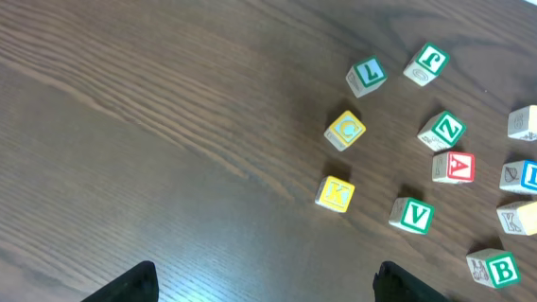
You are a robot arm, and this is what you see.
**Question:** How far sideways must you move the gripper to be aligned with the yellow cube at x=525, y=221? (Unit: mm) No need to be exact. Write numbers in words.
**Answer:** Right two hundred seventy-three millimetres.

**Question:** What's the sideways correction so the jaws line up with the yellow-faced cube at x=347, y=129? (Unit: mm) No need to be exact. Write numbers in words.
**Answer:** Right eighty-nine millimetres.

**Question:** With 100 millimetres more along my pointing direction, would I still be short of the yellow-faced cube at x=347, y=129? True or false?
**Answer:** True.

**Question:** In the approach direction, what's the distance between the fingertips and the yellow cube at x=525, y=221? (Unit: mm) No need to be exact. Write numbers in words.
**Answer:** One hundred ninety-three millimetres.

